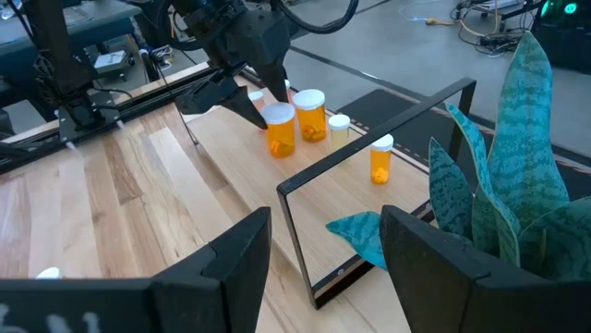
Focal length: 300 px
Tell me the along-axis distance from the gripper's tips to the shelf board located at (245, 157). 32.9 cm
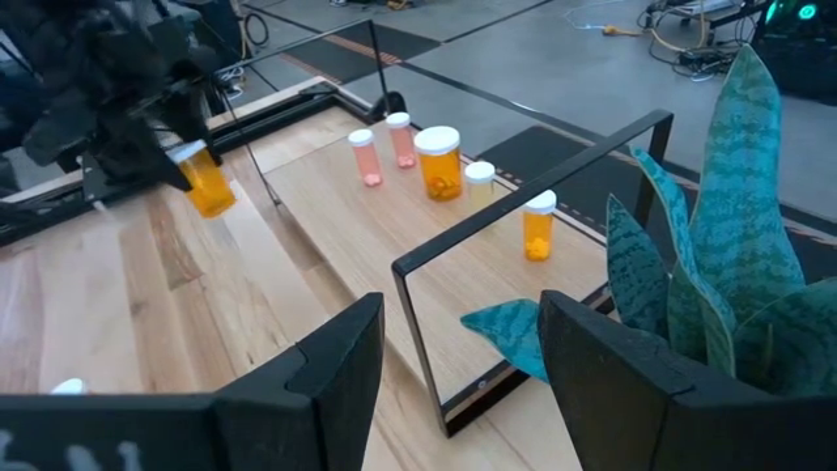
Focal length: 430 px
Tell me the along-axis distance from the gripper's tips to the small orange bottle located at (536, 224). 23.5 cm
